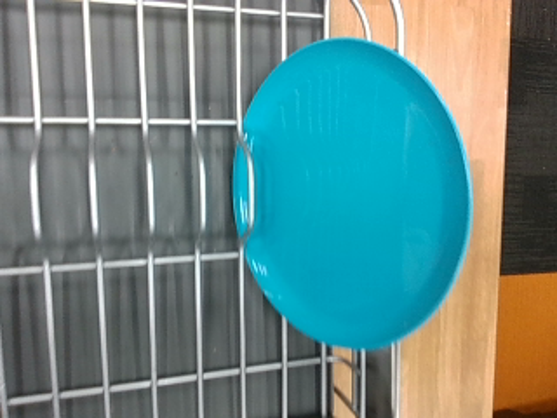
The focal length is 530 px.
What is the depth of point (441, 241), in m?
0.264
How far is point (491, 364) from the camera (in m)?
0.507
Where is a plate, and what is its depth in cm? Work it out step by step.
Position in the image: (357, 244)
Edges: (356, 38), (361, 347)
Size in the image = sqrt((361 - 356)^2 + (347 - 38)^2) = 309 px
True size ≈ 16.9 cm
Distance from the camera = focal length * true size / size in the image = 530 * 16.9 / 309 = 29.0 cm
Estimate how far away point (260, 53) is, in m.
0.373
